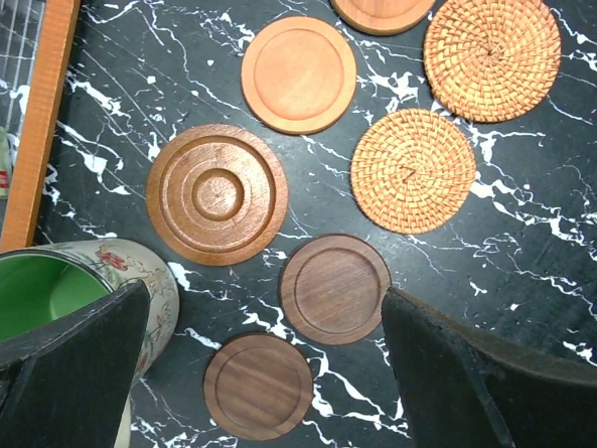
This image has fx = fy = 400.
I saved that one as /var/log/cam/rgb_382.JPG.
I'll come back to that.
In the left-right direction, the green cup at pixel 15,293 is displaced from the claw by 0.156 metres left.
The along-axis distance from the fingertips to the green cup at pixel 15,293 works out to 0.051 metres.
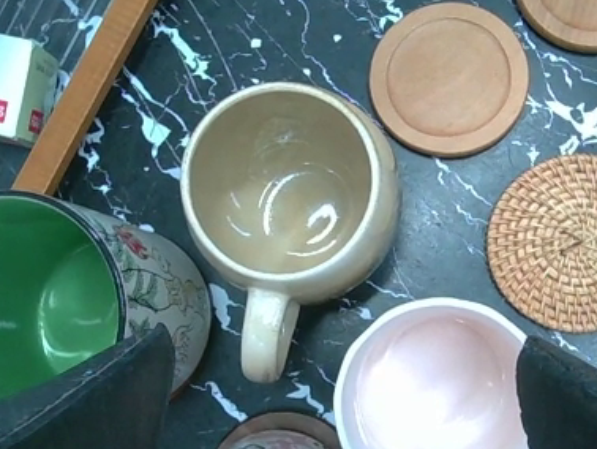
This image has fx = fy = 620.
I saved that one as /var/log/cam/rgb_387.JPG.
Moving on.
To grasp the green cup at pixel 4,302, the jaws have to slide left.
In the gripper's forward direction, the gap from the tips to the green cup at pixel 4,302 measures 0.103 metres.
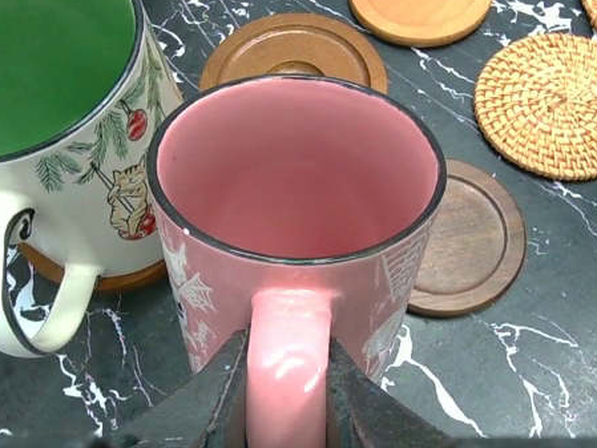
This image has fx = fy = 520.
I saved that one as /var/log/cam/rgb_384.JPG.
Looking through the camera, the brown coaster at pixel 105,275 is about 0.262 metres away.
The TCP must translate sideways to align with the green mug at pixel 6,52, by 0.129 metres left.
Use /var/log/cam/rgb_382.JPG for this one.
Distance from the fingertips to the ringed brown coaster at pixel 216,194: 0.174 metres.
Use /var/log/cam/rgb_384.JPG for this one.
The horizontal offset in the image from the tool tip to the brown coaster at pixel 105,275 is 0.094 metres left.
